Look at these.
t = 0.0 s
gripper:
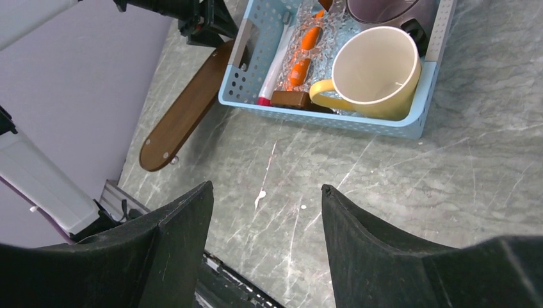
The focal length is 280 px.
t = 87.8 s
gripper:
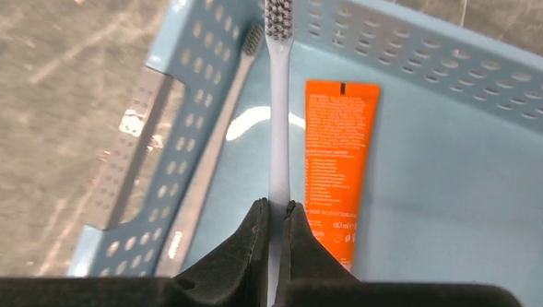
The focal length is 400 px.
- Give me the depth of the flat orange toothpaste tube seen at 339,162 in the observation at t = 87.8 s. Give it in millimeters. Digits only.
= 237
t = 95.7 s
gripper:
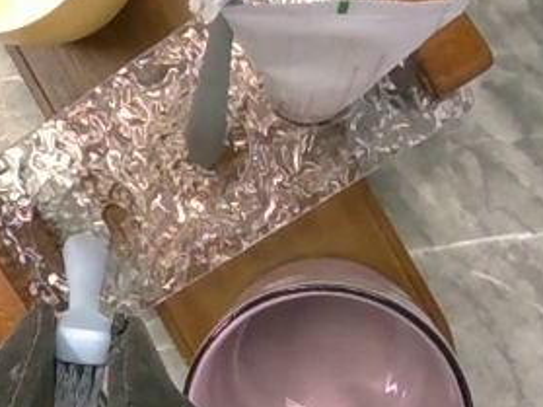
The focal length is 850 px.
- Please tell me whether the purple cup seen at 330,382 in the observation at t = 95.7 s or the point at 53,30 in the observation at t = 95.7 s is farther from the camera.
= purple cup seen at 330,382 in the observation at t = 95.7 s
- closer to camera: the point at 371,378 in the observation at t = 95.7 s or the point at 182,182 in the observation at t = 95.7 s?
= point at 182,182 in the observation at t = 95.7 s
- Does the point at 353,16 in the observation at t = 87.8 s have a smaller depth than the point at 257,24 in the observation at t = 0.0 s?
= Yes.
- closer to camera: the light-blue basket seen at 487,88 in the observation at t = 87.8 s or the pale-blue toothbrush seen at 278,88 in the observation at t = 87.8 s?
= pale-blue toothbrush
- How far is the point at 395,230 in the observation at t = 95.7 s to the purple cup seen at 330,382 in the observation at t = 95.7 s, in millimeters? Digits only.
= 72
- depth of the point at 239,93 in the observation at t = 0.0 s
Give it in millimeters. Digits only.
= 451
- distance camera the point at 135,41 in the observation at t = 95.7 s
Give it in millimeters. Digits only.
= 347
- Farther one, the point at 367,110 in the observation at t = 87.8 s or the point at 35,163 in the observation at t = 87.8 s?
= point at 35,163 in the observation at t = 87.8 s
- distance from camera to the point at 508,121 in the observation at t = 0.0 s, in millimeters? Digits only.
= 276
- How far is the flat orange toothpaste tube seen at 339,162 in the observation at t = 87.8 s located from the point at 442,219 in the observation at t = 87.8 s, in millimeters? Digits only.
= 77
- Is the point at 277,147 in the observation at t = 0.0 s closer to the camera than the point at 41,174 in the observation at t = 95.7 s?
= No.
